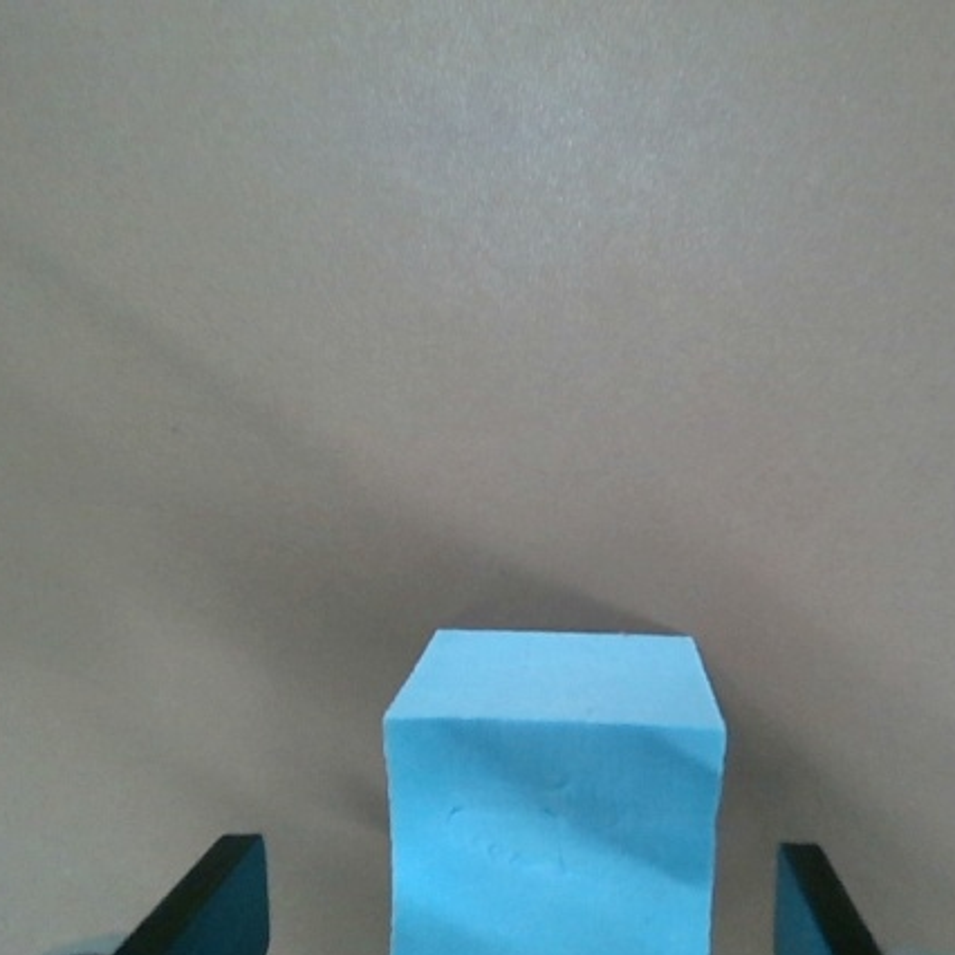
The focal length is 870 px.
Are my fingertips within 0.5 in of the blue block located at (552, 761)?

No

